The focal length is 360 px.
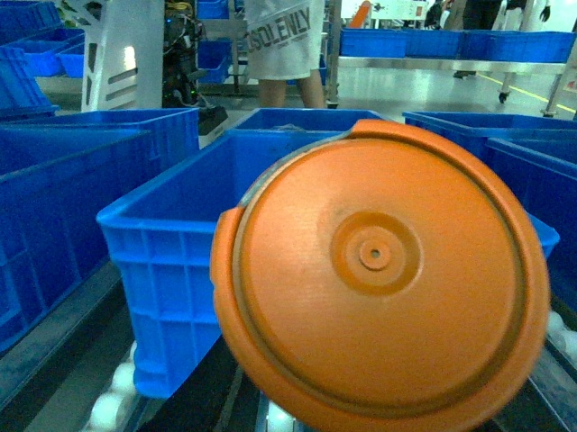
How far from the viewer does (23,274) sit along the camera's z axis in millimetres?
371

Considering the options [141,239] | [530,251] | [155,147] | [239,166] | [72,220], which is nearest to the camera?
[530,251]

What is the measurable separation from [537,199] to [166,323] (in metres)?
0.521

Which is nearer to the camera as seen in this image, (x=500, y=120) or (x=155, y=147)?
(x=155, y=147)

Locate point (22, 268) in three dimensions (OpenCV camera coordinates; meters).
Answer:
(-0.279, 0.045, 0.369)

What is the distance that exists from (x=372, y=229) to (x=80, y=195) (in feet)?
1.613

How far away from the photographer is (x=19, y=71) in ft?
3.292

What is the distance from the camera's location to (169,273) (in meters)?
0.260

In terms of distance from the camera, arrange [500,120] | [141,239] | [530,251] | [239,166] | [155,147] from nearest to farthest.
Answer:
[530,251] → [141,239] → [239,166] → [155,147] → [500,120]

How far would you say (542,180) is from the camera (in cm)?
50.4

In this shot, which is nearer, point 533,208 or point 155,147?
point 533,208

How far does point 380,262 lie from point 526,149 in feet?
1.947

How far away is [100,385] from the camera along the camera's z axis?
0.338m

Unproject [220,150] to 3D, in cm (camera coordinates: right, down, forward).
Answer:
(-11.6, -11.5, 56.1)

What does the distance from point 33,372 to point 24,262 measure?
4.71 inches

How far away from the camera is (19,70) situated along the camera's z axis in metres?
1.004

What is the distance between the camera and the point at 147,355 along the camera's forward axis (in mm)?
297

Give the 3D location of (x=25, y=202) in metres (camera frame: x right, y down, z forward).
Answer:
(-0.276, -0.023, 0.369)

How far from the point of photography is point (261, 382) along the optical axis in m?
0.069

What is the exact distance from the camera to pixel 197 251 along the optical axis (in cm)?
24.9

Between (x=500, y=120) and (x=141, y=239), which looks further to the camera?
(x=500, y=120)

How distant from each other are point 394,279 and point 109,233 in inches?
9.23

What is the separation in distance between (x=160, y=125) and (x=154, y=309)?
25.31 inches
